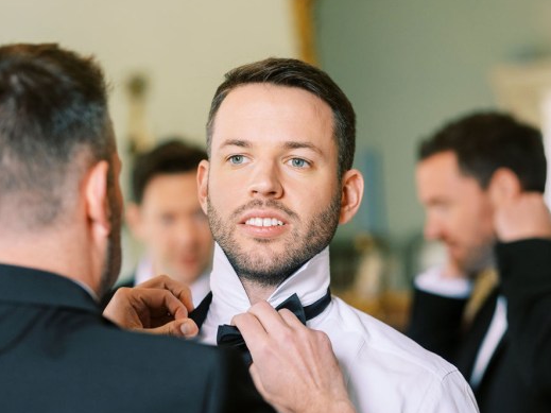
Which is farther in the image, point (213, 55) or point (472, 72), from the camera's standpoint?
point (472, 72)

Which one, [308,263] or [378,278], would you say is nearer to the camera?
[308,263]

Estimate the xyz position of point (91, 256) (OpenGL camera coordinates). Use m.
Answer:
(-0.20, -0.05, -0.99)

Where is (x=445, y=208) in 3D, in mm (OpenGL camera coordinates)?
(484, -6, -2591)

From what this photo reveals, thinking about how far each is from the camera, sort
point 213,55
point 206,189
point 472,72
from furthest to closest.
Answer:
point 472,72 → point 213,55 → point 206,189

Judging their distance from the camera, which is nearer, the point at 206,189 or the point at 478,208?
the point at 206,189

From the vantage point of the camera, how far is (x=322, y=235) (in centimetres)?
129

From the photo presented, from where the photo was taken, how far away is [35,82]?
96 centimetres

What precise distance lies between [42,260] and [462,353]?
62.1 inches

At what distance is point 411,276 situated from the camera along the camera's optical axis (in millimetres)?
5979

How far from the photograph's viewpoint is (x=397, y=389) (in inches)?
48.6

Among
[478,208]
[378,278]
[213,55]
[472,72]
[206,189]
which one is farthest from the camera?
[472,72]

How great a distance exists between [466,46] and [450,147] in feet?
13.3

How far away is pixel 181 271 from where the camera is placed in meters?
2.68

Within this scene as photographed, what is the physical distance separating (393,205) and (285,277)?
5.23m

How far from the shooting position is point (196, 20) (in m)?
3.42

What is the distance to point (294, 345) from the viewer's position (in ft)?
3.73

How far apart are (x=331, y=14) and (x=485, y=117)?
146 inches

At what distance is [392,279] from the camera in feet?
19.8

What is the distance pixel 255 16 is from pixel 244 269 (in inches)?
100

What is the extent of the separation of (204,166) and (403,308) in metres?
3.90

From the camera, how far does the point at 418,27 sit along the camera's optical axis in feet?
21.1

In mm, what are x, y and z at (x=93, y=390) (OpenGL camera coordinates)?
(-179, -181, -891)
